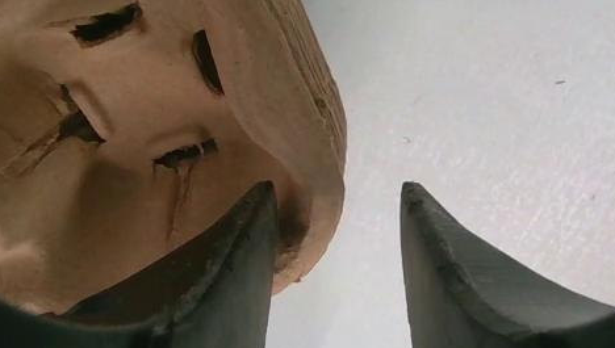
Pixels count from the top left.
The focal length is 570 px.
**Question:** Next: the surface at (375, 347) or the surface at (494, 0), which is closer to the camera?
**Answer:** The surface at (494, 0).

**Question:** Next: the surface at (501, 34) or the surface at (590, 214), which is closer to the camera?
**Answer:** The surface at (501, 34).

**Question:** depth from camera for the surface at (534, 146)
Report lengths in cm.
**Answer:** Approximately 21.6cm.

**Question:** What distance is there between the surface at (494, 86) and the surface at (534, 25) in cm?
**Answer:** Approximately 2.6cm.

